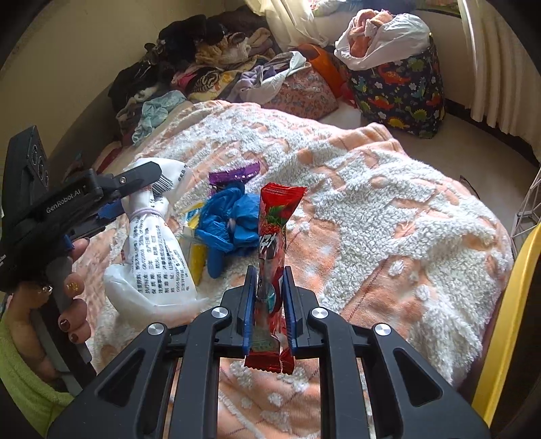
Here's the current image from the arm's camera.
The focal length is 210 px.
How far back from the lens is the spot at pixel column 149, row 177? Use centimeters. Roughly is fine. Leave out the unit.
Answer:
15
Answer this for the image: the spot at pixel column 365, row 270 closer to the camera than the spot at pixel column 99, row 173? Write 1 for yes and 0 for no.
Answer:
1
the depth at the spot at pixel column 242, row 268? Use centimeters. Roughly is fine. Leave out the unit.
Answer:
17
What's the depth of the spot at pixel column 373, row 127 in this frame? Use centimeters. Roughly is fine. Leave out the unit.
Answer:
21
Taking depth into account, what's the distance between the spot at pixel column 99, row 173 and the spot at pixel column 373, row 127? Use centimeters. Roughly is fine. Leave out the unit.
Answer:
188
How far is the spot at pixel column 247, row 318 from me, looking through this camera? Use centimeters. Roughly is fine. Leave out the unit.
Answer:
8
I want to know how far the spot at pixel column 241, row 267 is from the camera. Use centimeters. Roughly is fine. Leave out the unit.
Answer:
17
How distant is the spot at pixel column 365, row 270 from the spot at pixel column 149, row 177? Use centimeters. Roughly is fine. Leave out the unit.
Answer:
18
